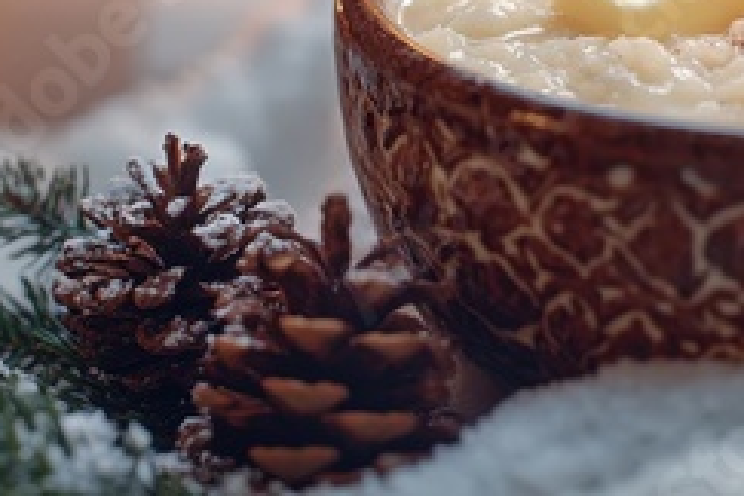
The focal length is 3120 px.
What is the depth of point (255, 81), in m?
0.72
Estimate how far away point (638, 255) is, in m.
0.52
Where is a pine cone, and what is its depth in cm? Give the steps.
Pixel: (163, 270)
Endpoints: (105, 375), (221, 179)
Apparent span = √((221 - 105)² + (375 - 179)²) = 228 px
Actual span ≈ 4.2 cm
Distance from the camera = focal length · actual span / apparent span = 3120 · 4.2 / 228 = 57.5 cm
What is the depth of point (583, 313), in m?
0.53
